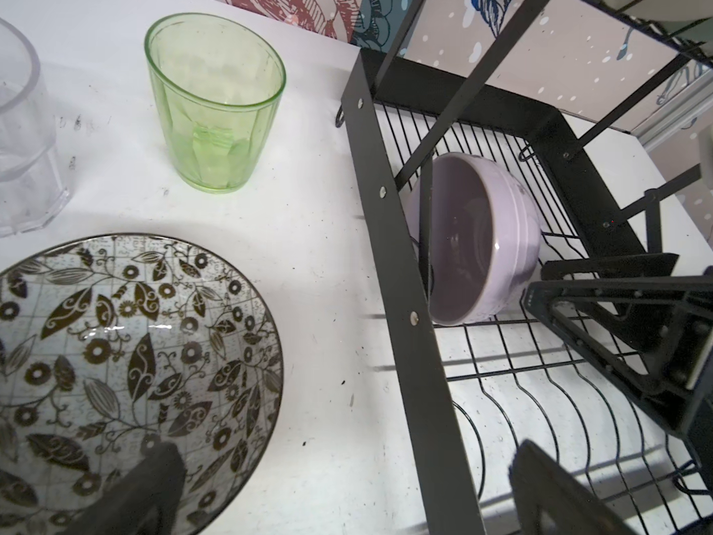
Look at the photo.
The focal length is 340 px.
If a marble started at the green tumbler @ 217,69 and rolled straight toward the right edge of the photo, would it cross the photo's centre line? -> Yes.
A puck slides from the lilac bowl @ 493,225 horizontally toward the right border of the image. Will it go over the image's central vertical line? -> No.
